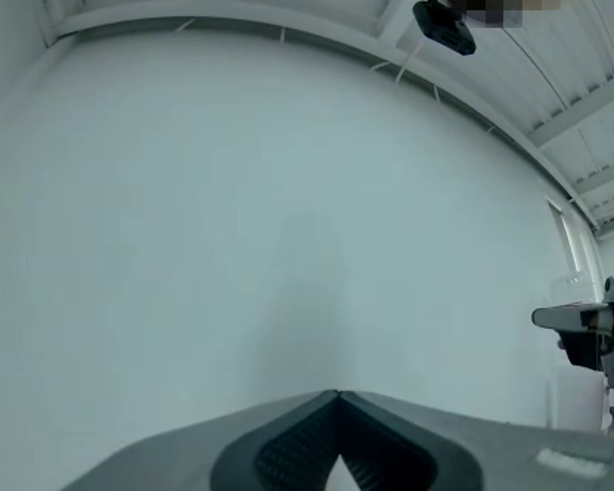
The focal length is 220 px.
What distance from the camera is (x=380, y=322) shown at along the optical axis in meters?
0.584

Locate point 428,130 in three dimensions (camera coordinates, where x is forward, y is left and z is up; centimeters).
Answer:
(107.8, -64.8, 66.0)

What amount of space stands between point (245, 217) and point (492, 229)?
115.0cm

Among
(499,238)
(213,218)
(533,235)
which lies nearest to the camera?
(213,218)

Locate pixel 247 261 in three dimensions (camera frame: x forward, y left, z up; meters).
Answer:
(0.561, 0.152, -0.039)

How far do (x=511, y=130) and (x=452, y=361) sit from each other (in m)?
2.035

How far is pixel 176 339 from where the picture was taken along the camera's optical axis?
0.448 metres

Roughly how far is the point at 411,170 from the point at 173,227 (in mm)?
893

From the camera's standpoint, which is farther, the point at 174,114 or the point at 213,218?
the point at 174,114

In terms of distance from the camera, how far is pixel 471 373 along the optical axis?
0.588m

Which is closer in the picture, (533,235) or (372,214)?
(372,214)

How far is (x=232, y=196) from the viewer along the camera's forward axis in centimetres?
62.0

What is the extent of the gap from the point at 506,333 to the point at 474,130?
147.6cm

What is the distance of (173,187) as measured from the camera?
0.586 m

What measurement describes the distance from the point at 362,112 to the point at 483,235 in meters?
0.808

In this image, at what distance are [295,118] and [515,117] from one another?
6.929ft

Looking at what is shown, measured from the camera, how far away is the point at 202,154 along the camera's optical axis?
0.649 meters

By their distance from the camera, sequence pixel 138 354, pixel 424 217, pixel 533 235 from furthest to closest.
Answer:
pixel 533 235 → pixel 424 217 → pixel 138 354

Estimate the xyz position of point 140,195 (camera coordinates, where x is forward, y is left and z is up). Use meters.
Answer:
(0.553, 0.456, 0.149)

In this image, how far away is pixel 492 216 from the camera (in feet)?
3.182

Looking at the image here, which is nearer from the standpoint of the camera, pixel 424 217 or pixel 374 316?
pixel 374 316

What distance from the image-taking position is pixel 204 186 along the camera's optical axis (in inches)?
24.04

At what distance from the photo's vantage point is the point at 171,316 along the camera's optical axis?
1.528 ft
